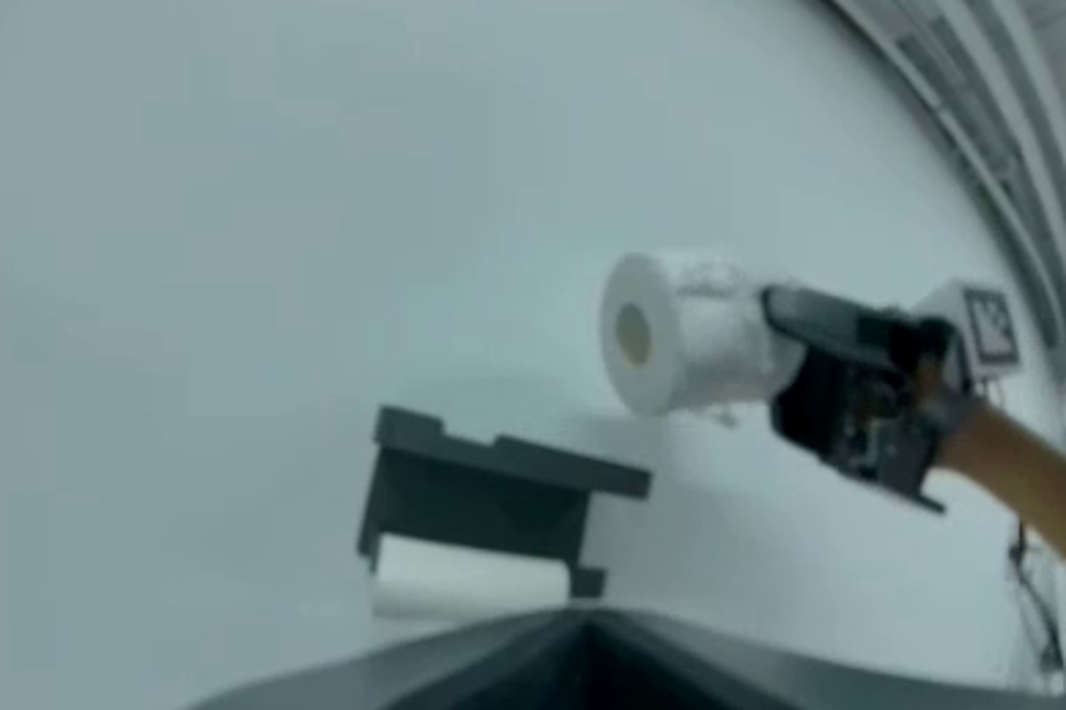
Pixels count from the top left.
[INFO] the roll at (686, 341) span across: 11 cm
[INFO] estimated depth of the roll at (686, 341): 22 cm
